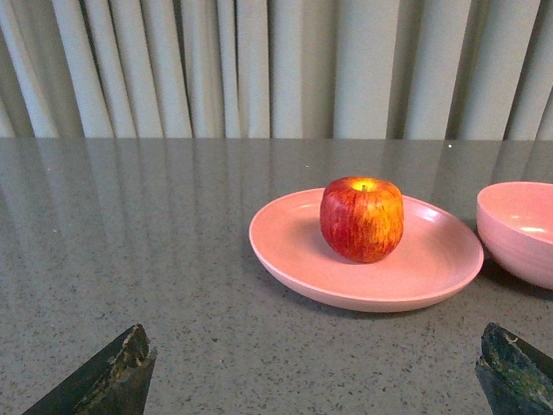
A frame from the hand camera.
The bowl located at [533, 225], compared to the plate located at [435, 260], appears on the right side in the image.
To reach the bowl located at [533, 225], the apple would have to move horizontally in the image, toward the right.
